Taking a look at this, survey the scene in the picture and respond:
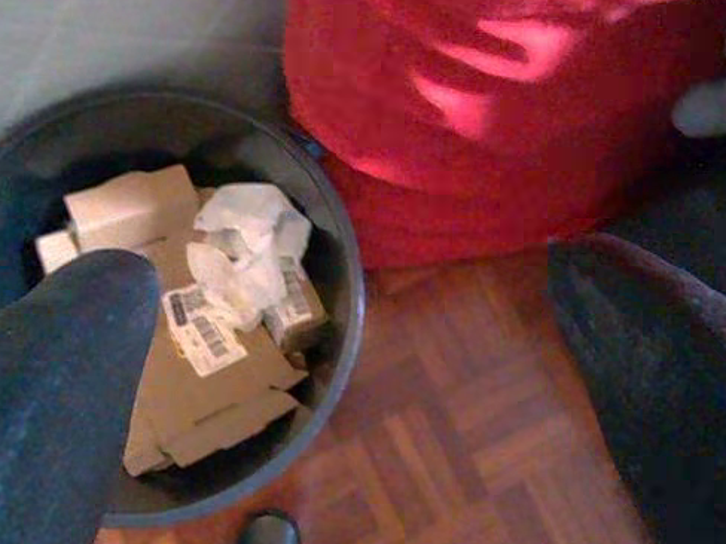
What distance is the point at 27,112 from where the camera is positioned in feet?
1.278

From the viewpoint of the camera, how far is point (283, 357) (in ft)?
1.791

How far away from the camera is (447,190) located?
450mm

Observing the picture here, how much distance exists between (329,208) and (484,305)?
1.075 ft

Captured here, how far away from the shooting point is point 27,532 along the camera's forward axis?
62 millimetres

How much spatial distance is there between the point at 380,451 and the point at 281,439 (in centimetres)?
28.1

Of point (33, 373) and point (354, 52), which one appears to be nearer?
point (33, 373)

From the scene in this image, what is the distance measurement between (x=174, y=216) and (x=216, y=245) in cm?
4.4

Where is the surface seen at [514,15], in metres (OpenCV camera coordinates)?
(0.062, -0.105, 0.239)

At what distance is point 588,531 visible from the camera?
2.190 ft

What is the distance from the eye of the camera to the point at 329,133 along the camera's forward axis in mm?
387

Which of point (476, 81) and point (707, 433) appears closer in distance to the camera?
point (707, 433)

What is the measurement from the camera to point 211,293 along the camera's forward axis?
0.541 m

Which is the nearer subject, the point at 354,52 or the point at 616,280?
the point at 616,280

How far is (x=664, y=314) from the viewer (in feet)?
0.242

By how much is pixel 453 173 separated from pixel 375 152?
62 millimetres

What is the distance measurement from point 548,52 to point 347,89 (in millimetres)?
109

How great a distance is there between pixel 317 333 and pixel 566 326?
1.407 feet

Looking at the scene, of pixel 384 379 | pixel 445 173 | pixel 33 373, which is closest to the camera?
pixel 33 373

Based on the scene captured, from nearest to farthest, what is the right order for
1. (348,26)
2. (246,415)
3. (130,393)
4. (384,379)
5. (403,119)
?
(130,393), (348,26), (403,119), (246,415), (384,379)

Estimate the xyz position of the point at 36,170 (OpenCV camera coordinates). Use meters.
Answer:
(-0.242, -0.076, 0.438)

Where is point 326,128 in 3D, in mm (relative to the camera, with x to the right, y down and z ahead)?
(-24, -93, 384)

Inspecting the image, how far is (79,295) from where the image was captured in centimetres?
7.9
